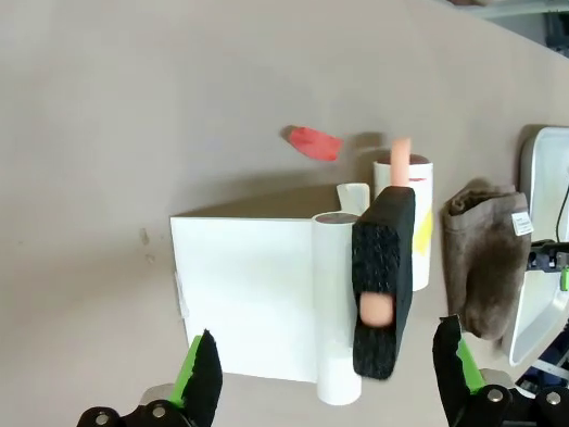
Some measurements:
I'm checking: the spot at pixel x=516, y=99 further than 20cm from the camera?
Yes.
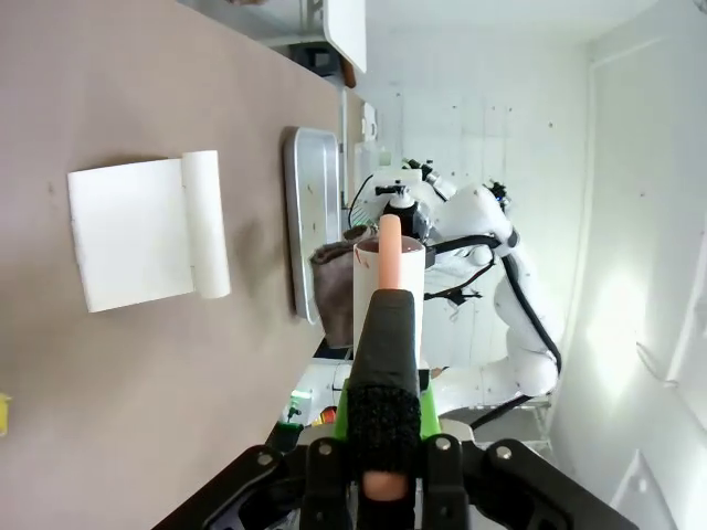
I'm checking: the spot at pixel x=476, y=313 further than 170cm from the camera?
Yes.
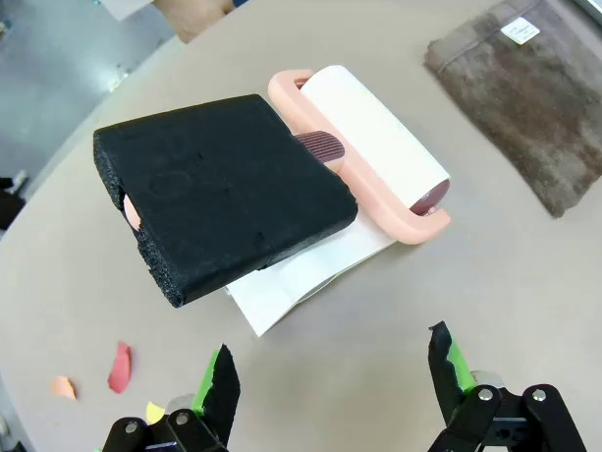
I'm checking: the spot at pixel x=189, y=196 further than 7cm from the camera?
Yes.
